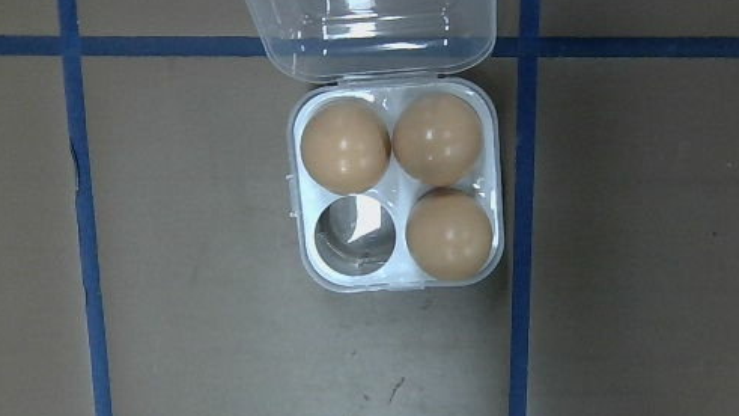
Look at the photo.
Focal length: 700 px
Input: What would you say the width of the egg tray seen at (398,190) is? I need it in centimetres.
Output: 10.2
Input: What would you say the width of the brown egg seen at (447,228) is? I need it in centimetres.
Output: 4.0
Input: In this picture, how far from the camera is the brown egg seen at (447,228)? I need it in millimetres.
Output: 321
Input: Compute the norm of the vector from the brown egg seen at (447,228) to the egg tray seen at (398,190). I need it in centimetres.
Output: 3.8
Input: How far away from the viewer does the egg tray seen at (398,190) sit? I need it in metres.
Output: 0.343
